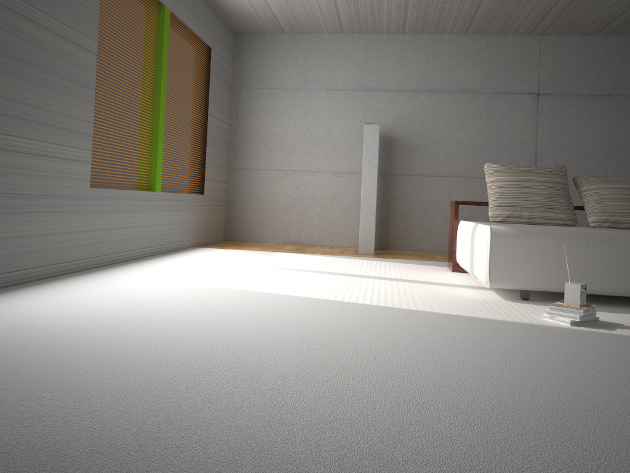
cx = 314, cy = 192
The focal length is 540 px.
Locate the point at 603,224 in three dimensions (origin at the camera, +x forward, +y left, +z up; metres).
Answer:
(4.87, -2.58, -0.28)

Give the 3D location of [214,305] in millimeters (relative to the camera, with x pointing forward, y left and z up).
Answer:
(3182, 589, -660)

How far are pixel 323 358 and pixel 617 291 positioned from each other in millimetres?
2561

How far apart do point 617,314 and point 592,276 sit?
1.07ft

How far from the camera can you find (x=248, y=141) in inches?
323

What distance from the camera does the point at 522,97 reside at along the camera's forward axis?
7708 mm

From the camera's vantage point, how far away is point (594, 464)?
1.38 m

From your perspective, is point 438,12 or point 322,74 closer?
point 438,12

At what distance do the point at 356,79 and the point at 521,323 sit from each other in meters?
5.51

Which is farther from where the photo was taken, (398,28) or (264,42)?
(264,42)

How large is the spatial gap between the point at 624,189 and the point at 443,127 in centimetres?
310

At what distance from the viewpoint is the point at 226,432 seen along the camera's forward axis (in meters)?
1.47

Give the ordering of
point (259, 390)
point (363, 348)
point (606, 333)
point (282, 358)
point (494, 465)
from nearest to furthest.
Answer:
point (494, 465), point (259, 390), point (282, 358), point (363, 348), point (606, 333)

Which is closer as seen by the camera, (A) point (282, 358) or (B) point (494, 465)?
(B) point (494, 465)

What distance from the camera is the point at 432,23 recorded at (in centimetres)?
740

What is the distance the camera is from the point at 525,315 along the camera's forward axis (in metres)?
3.35

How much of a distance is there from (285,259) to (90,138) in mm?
2423

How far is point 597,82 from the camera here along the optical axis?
7.59 meters

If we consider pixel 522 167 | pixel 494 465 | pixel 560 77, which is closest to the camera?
pixel 494 465

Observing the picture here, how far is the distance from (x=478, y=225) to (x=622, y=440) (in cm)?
285

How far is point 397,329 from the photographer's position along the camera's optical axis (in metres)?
2.80

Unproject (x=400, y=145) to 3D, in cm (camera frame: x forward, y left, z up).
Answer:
(791, -125, 69)

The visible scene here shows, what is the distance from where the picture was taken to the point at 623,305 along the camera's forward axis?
12.8 ft
